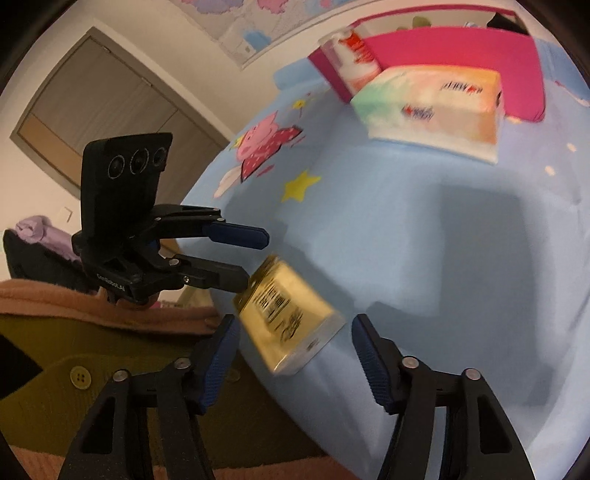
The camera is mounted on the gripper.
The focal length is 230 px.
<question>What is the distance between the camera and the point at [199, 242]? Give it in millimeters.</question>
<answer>327 millimeters.</answer>
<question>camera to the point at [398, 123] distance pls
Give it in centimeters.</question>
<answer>15.1 centimeters.</answer>
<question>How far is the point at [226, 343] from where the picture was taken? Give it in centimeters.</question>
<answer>9.5 centimeters.</answer>
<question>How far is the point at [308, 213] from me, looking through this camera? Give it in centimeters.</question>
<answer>20.5 centimeters.</answer>
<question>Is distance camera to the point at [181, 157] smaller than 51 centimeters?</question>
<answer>No.</answer>
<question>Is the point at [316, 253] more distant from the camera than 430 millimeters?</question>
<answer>No.</answer>
